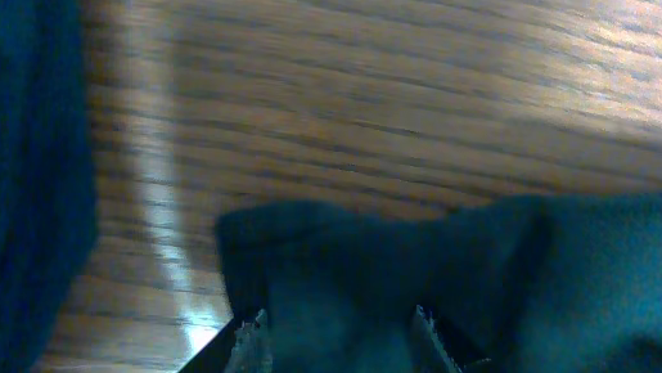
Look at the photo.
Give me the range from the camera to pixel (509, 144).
0.106 m

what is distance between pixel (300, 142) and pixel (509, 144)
0.054 m

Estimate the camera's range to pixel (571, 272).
0.101 m

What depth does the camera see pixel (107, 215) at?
0.103 m

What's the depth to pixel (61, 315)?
0.107 m

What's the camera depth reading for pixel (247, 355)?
0.077 m

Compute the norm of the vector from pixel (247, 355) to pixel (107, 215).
0.053 m

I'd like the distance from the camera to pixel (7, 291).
0.084 m

